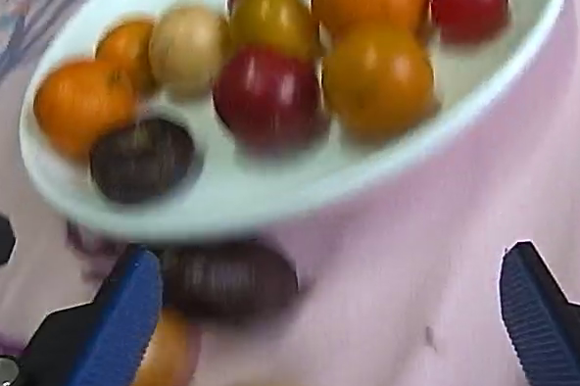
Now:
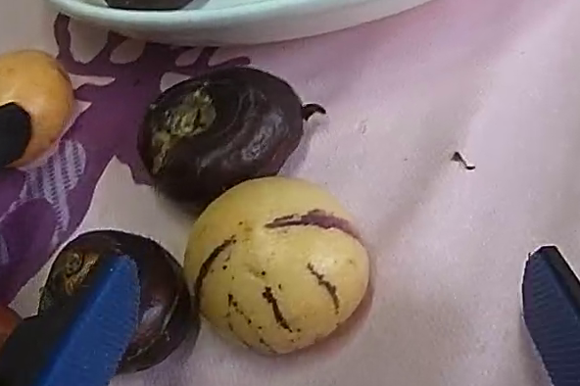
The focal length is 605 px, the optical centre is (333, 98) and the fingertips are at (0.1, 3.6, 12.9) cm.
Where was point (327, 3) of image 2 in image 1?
[303, 200]
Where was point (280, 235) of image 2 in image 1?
out of view
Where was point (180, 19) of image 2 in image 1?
[166, 222]
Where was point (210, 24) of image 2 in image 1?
[193, 225]
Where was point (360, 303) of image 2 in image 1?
out of view
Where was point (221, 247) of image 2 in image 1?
out of view
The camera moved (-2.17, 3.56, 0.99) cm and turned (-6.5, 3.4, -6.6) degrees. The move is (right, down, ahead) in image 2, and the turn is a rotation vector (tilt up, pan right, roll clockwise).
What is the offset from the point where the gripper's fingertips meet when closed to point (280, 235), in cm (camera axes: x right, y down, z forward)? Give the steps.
Match in image 1: out of view, so can't triangulate
Depth: about 12.1 cm
Right of the camera = (x - centre x) * depth / focal length = (280 - 333) * 12.1 / 605 = -1.1 cm
Down from the camera = (y - centre y) * depth / focal length = (235 - 98) * 12.1 / 605 = 2.7 cm
Offset = (right, down, depth) - fingertips = (-1.1, 2.7, 12.1) - (0.1, 3.6, 12.9) = (-1.2, -0.9, -0.8) cm
Between the fingers? maybe
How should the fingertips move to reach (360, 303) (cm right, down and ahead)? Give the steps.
Match in image 1: out of view, so can't triangulate
Depth: about 12.7 cm
Right of the camera: about 0.6 cm
Down from the camera: about 4.5 cm
Offset = (right, down, depth) - fingertips = (0.6, 4.5, 12.7) - (0.1, 3.6, 12.9) = (0.5, 0.9, -0.2) cm
Between the fingers? yes
